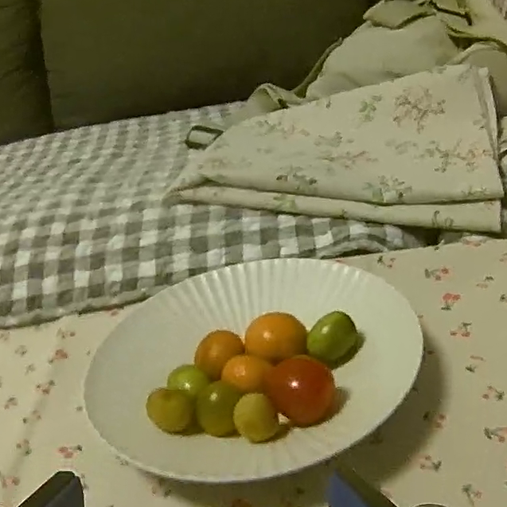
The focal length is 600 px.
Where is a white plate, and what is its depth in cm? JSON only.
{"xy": [159, 337], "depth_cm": 42.1}
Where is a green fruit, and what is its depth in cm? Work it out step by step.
Pixel: (216, 401)
Endpoints: (212, 434), (221, 381)
Size in the image = sqrt((221 - 212)**2 + (434 - 381)**2) = 54 px
Actual size ~ 3.1 cm
Depth = focal length * actual size / size in the image = 600 * 3.1 / 54 = 34.4 cm
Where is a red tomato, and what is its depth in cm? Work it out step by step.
Pixel: (301, 384)
Endpoints: (278, 364), (327, 413)
Size in the image = sqrt((327 - 278)**2 + (413 - 364)**2) = 69 px
Actual size ~ 3.9 cm
Depth = focal length * actual size / size in the image = 600 * 3.9 / 69 = 33.9 cm
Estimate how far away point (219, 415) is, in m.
0.338
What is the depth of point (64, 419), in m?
0.411
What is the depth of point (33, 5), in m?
0.933
